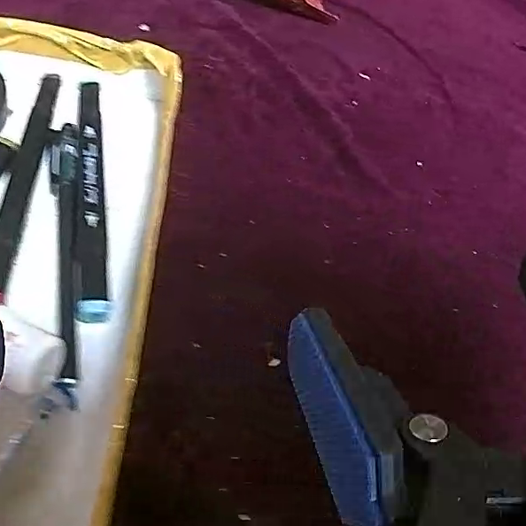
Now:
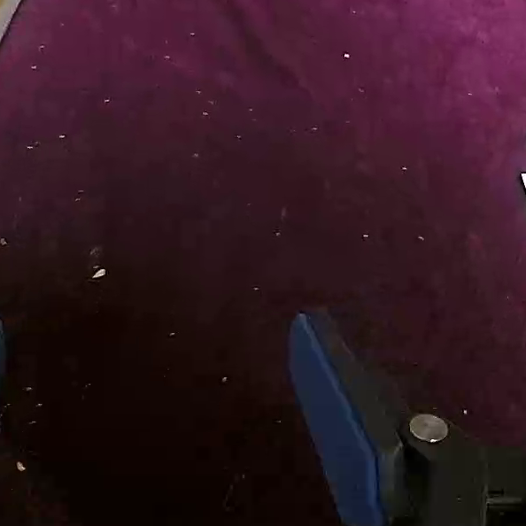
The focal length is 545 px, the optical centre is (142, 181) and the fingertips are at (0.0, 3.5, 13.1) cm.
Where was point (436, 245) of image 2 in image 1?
[504, 310]
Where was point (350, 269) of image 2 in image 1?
[446, 337]
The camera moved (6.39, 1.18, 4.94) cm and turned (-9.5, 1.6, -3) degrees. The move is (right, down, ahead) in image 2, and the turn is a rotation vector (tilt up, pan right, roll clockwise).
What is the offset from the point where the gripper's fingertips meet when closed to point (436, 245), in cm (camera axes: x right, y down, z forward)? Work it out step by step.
In image 1: (504, 310)
Lens distortion: too large to triangulate
Depth ≈ 22.2 cm
Right of the camera ≈ 13.4 cm
Down from the camera ≈ 2.9 cm
Offset = (right, down, depth) - fingertips = (13.4, 2.9, 22.2) - (0.0, 3.5, 13.1) = (13.4, -0.6, 9.1) cm
Between the fingers? no
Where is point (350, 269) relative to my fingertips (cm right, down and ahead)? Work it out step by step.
In image 1: (446, 337)
Lens distortion: too large to triangulate
Depth ≈ 20.9 cm
Right of the camera ≈ 8.5 cm
Down from the camera ≈ 3.6 cm
Offset = (right, down, depth) - fingertips = (8.5, 3.6, 20.9) - (0.0, 3.5, 13.1) = (8.5, 0.1, 7.8) cm
Between the fingers? no
